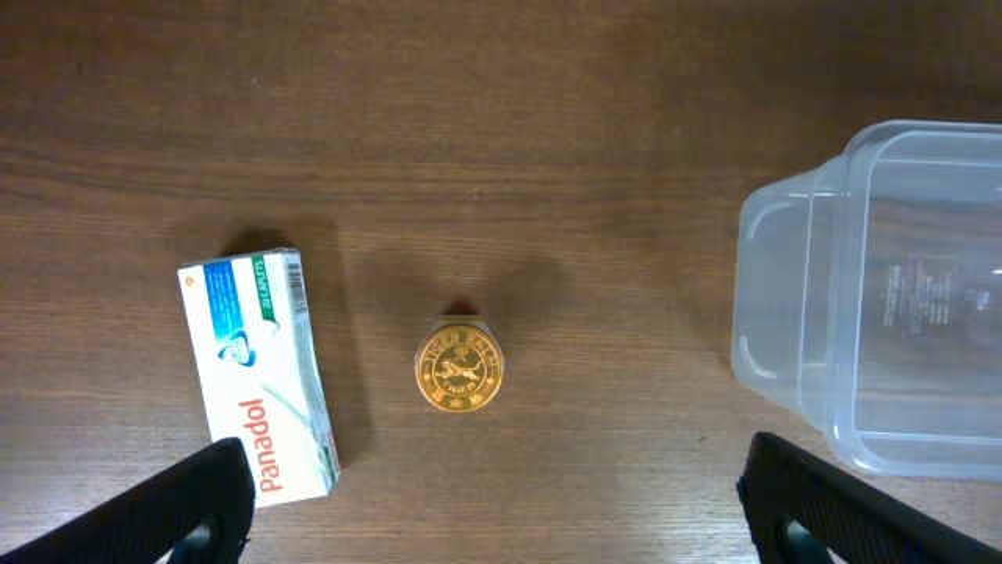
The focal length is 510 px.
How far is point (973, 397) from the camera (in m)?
0.30
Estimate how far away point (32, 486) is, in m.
0.26
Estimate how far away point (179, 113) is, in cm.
26.3
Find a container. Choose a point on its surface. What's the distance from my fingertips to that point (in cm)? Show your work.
Where the fingertips would meet: at (498, 463), depth ≈ 9.5 cm
Container: at (913, 400), depth ≈ 29.5 cm
Ahead = object depth - fingertip depth = 29.5 - 9.5 = 20.0 cm
Right of the fingertips ≈ 24.2 cm
Down from the fingertips ≈ 3.5 cm
Total distance = sqrt(ahead^2 + right^2 + down^2) = sqrt(20.0^2 + 24.2^2 + 3.5^2) = 31.6 cm
